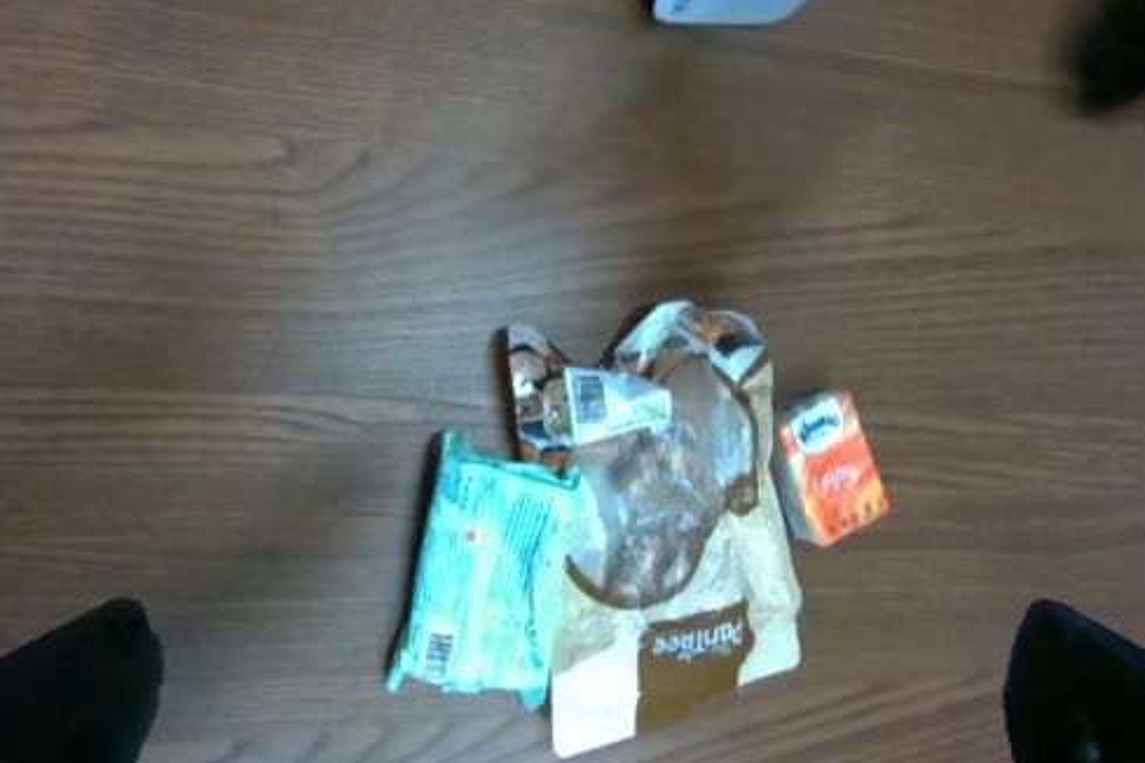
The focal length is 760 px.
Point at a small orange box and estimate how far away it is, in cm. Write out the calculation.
Pixel: (827, 466)
Edges: (800, 406), (846, 534)
Size in pixels = sqrt((846 - 800)^2 + (534 - 406)^2) = 136 px
Actual size ≈ 7.6 cm
Depth = focal length * actual size / size in pixels = 760 * 7.6 / 136 = 42.5 cm
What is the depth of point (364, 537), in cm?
37.1
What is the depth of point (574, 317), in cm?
40.1
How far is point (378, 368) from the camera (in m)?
0.37
